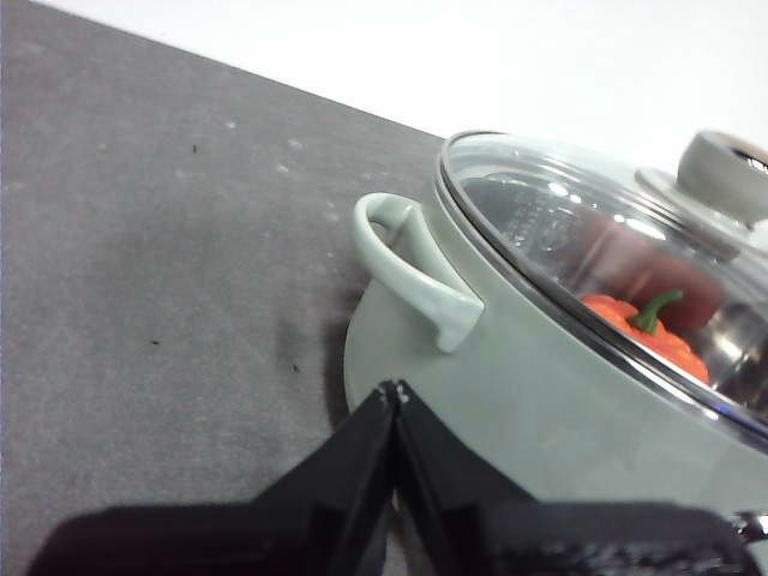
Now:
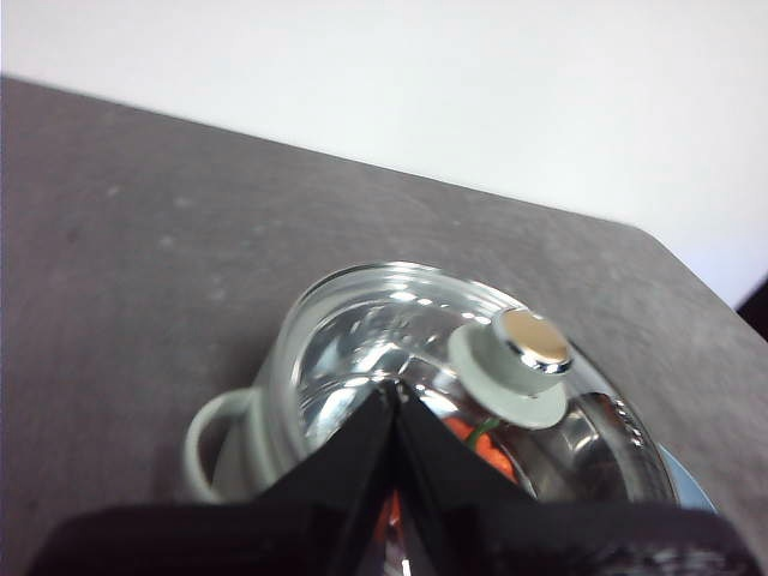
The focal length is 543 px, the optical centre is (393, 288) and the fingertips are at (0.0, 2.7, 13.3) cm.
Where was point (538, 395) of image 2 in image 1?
[754, 226]
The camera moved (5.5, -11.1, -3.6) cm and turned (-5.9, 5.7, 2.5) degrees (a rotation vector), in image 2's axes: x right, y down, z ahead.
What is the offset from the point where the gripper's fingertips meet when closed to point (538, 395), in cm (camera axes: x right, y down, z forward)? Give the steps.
In image 1: (754, 226)
Lens distortion: small
Corrected for the turn = (754, 226) rotated by (5.9, -5.7, -2.5) degrees = (682, 160)
Parallax in y = 160 - 395 = -235 px
Pixels from centre = 160 - 288 = -128 px
Depth = (focal length × move down - pixels from centre × move ahead) / parallax = (543 × (-11.1) - (-128) × (-3.6)) / (-235) = (-6027.3 - 460.8) / (-235) = -6488.1 / (-235) = 27.6 cm
Right of the camera = (x - centre x) × depth / focal length = (538 - 393) × 27.6 / 543 = 7.4 cm
Down from the camera = (y - centre y) × depth / focal length = (395 - 288) × 27.6 / 543 = 5.4 cm
From the fingertips = (right, down, depth) - fingertips = (7.4, 5.4, 27.6) - (0.0, 2.7, 13.3) = (7.4, 2.7, 14.3) cm
Between the fingers? no
